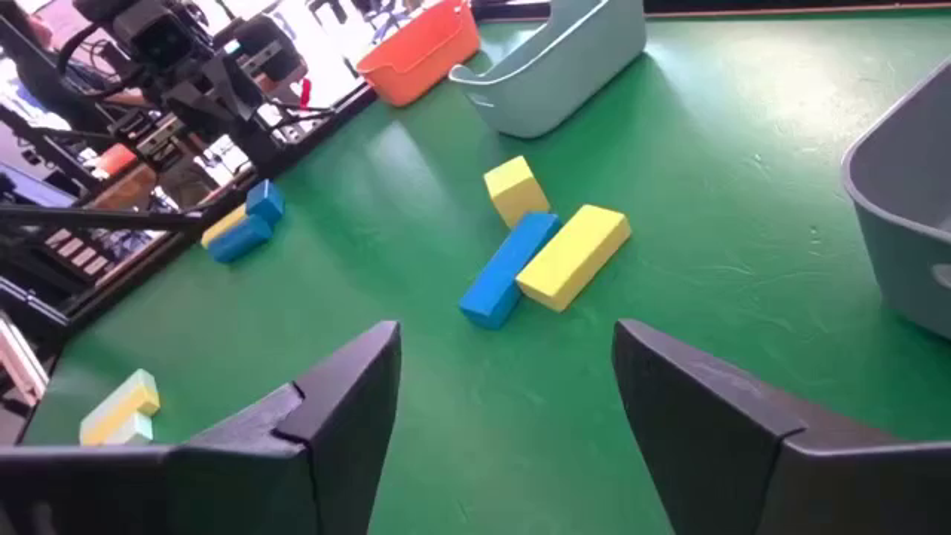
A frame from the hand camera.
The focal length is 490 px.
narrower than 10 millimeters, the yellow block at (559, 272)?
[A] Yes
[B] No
[B] No
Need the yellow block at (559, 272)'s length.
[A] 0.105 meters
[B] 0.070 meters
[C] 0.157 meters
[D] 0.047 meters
[B] 0.070 meters
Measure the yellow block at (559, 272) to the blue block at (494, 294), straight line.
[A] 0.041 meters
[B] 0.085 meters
[A] 0.041 meters
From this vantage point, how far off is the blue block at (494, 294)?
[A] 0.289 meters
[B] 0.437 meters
[A] 0.289 meters
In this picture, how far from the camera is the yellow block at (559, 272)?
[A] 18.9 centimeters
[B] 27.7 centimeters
[B] 27.7 centimeters
